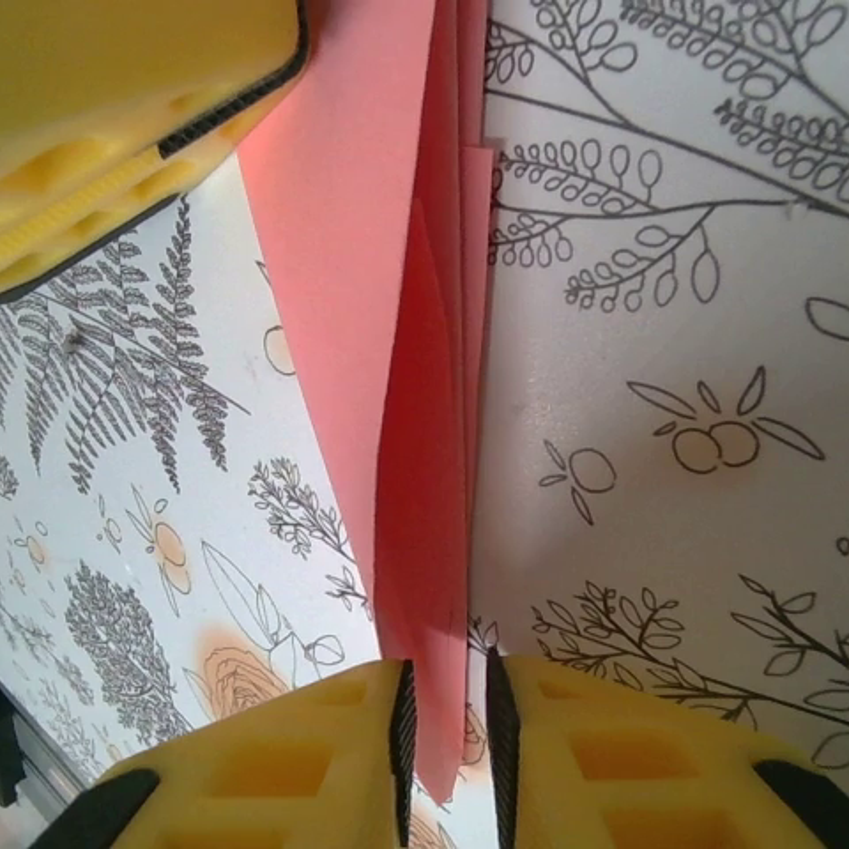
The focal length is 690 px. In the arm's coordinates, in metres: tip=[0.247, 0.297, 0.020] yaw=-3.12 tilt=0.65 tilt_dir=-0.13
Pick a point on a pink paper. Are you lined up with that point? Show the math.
Pink paper: pixel (421, 558)
Going straight down, the gripper lands at: (486, 654)
Gap right in the picture ~ -0.010 m
Gap up in the picture ~ 0.014 m
Picture right, in the arm's axes = (cos(yaw), sin(yaw)) = (cos(-3.12), sin(-3.12)) = (-1.000, -0.022)
Picture up, in the arm's axes = (-sin(yaw), cos(yaw)) = (0.022, -1.000)
Move = gap right * picture right + gap up * picture up = -0.010 * (-1.000, -0.022) + 0.014 * (0.022, -1.000) = (0.010, -0.014) m
New position = tip + move = (0.247, 0.297) + (0.010, -0.014) = (0.257, 0.283) m
Distance to move = sqrt(0.010**2 + (-0.014)**2) = 0.017 m
Lined up (within 0.02 m)? 0.017 < 0.02, so yes
